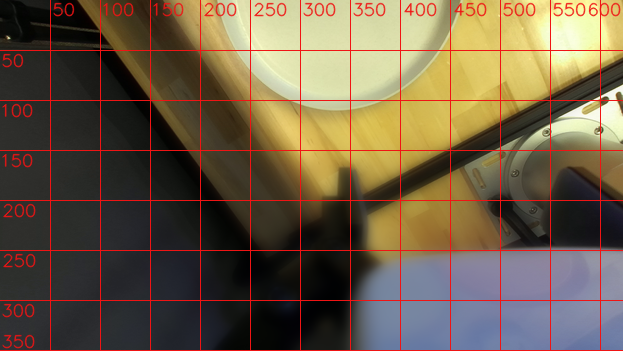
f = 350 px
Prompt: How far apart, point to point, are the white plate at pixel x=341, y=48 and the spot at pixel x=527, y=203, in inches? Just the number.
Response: 11.4

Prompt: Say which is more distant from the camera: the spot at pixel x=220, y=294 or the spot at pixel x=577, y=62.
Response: spot at pixel x=220, y=294

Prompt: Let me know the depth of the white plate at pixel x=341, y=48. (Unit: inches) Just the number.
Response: 15.0

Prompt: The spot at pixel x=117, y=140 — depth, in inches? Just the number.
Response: 18.5

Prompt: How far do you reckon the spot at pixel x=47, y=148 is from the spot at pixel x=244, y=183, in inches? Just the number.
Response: 8.6

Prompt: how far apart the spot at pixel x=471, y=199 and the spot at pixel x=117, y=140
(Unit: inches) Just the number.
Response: 18.5

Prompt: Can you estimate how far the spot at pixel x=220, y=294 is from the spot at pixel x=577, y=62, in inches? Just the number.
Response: 20.0

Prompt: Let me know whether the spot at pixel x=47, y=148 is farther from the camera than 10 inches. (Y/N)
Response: Y

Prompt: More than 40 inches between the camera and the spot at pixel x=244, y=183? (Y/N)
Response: N

